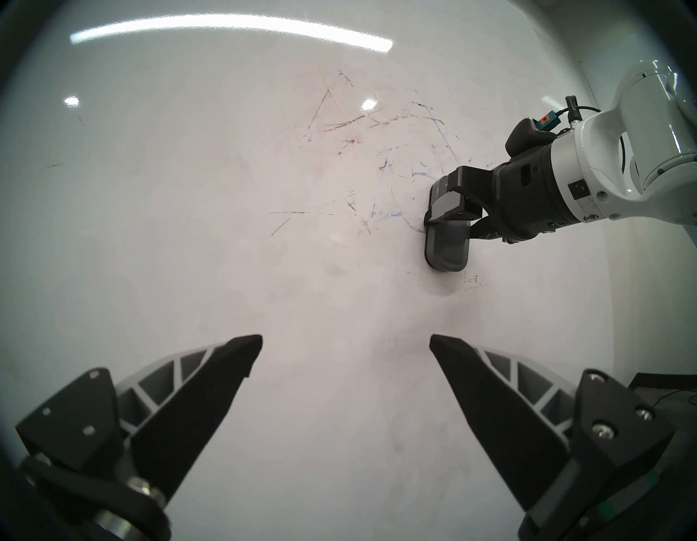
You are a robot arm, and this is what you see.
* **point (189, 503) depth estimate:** 198 millimetres.
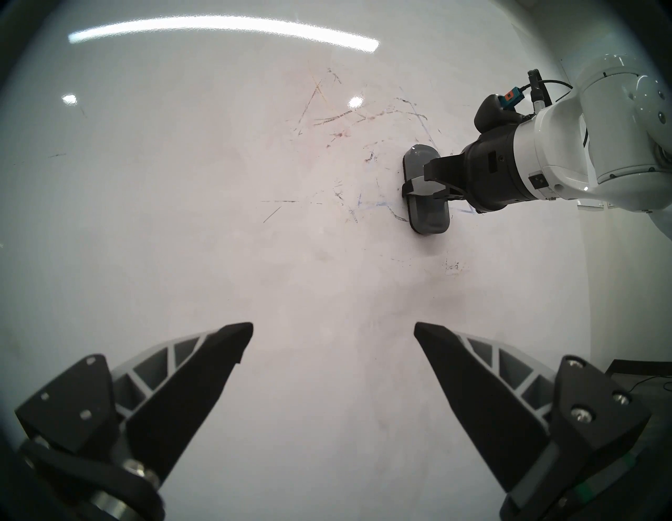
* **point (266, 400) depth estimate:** 247 millimetres.
